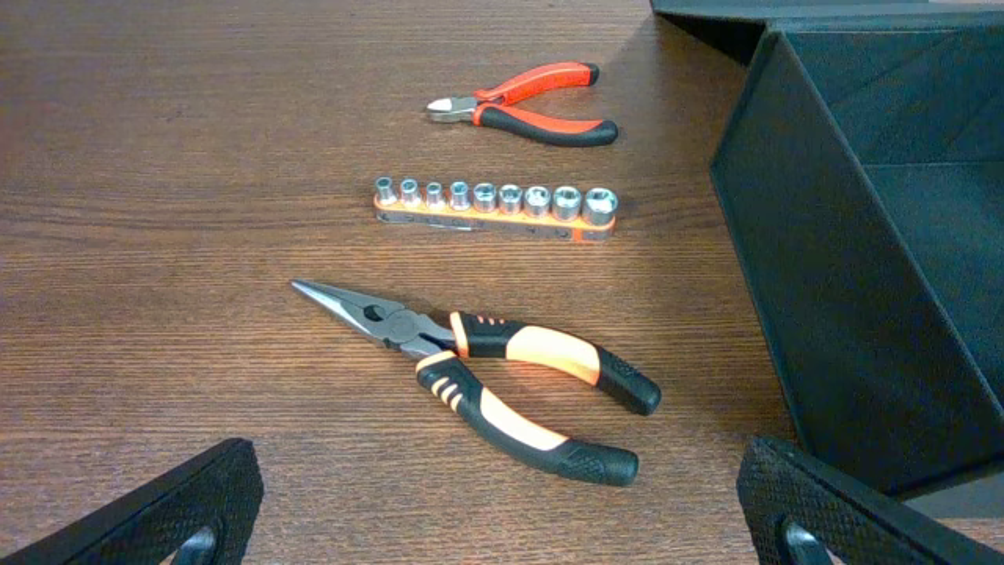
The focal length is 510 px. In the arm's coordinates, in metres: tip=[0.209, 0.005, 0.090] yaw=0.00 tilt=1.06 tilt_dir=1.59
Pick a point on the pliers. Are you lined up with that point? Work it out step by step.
Pliers: pixel (479, 336)
Going straight down, the gripper lands at: (504, 544)
Gap right in the picture ≈ -0.011 m
Gap up in the picture ≈ 0.075 m
Picture right, in the arm's axes = (cos(yaw), sin(yaw)) = (cos(0.00), sin(0.00)) = (1.000, 0.000)
Picture up, in the arm's axes = (-sin(yaw), cos(yaw)) = (0.000, 1.000)
Move = gap right × picture right + gap up × picture up = -0.011 × (1.000, 0.000) + 0.075 × (0.000, 1.000) = (-0.011, 0.075) m
New position = tip + move = (0.209, 0.005) + (-0.011, 0.075) = (0.198, 0.080) m
Length of the move = √((-0.011)² + 0.075²) = 0.076 m
Lined up (within 0.02 m)? 0.076 ≥ 0.02, so no
